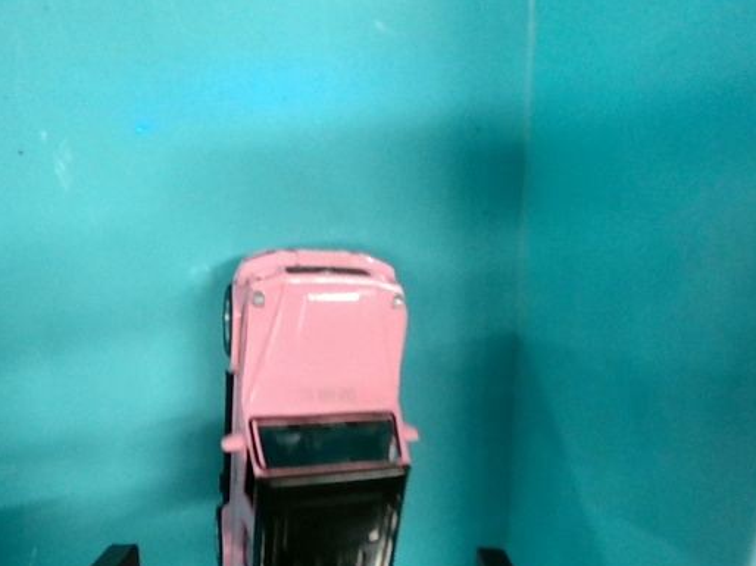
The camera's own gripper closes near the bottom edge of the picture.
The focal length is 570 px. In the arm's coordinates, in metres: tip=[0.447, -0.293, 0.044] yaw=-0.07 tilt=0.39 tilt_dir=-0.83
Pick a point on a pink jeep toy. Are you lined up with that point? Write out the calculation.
Pink jeep toy: pixel (315, 468)
Where the gripper would land: (313, 560)
Offset right in the picture ≈ 0.001 m
Offset up in the picture ≈ 0.033 m
Picture right, in the arm's axes = (cos(yaw), sin(yaw)) = (cos(-0.07), sin(-0.07)) = (0.998, -0.070)
Picture up, in the arm's axes = (-sin(yaw), cos(yaw)) = (0.070, 0.998)
Move = offset right × picture right + offset up × picture up = 0.001 × (0.998, -0.070) + 0.033 × (0.070, 0.998) = (0.003, 0.033) m
Target = tip + move = (0.447, -0.293) + (0.003, 0.033) = (0.450, -0.260) m
Distance to move = √(0.003² + 0.033²) = 0.033 m
Lined up (within 0.02 m)? 0.033 ≥ 0.02, so no
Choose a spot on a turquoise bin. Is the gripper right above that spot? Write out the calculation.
Turquoise bin: pixel (580, 178)
Where the gripper would land: (313, 560)
Offset right in the picture ≈ 0.088 m
Offset up in the picture ≈ 0.101 m
Picture right, in the arm's axes = (cos(yaw), sin(yaw)) = (cos(-0.07), sin(-0.07)) = (0.998, -0.070)
Picture up, in the arm's axes = (-sin(yaw), cos(yaw)) = (0.070, 0.998)
Move = offset right × picture right + offset up × picture up = 0.088 × (0.998, -0.070) + 0.101 × (0.070, 0.998) = (0.095, 0.095) m
Target = tip + move = (0.447, -0.293) + (0.095, 0.095) = (0.542, -0.198) m
Distance to move = √(0.095² + 0.095²) = 0.134 m
Lined up (within 0.02 m)? 0.134 ≥ 0.02, so no
